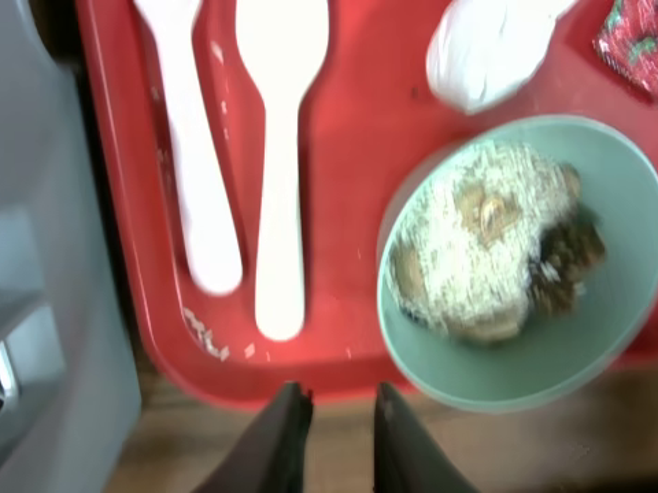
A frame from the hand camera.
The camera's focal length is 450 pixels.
> right or left: where does the red wrapper at (657, 34) have to go to get to the white spoon at (281, 28)?
Left
> With respect to the red tray at (376, 122), is the red wrapper at (657, 34) on the right or the left as seen in the photo?
Right
> fingertips short of the red wrapper at (657, 34) after moving the gripper 0.2 m forward? (yes/no)
No
